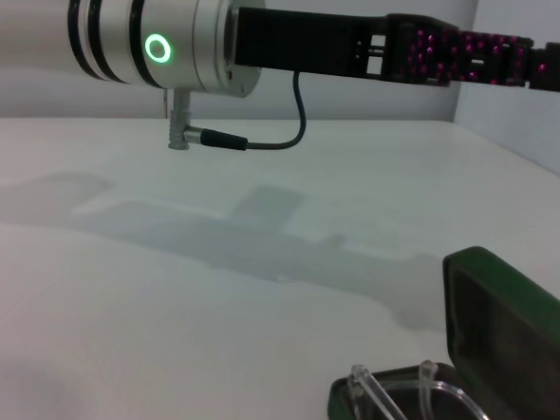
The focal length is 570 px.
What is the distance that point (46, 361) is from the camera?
27.0 centimetres

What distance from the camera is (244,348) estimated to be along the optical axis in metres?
0.294

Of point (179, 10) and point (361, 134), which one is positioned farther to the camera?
point (361, 134)

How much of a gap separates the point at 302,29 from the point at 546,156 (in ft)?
1.622

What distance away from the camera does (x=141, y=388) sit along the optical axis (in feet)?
0.851

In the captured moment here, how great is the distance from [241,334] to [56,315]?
97mm

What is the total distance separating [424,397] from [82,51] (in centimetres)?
21.5

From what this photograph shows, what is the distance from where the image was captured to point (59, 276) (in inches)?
13.34

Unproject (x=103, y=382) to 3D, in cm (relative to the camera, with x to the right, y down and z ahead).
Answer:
(-7.9, 7.7, 26.0)

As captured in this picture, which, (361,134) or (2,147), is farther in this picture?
(361,134)

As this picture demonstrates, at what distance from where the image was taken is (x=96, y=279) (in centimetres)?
34.0

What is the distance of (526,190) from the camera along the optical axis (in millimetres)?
573

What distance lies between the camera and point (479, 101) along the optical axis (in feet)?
2.378

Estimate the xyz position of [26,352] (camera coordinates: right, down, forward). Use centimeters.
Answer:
(-11.9, 6.7, 27.4)

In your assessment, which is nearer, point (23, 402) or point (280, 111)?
point (23, 402)

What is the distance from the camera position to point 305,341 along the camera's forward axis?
305 mm

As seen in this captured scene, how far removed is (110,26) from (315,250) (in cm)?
21.4
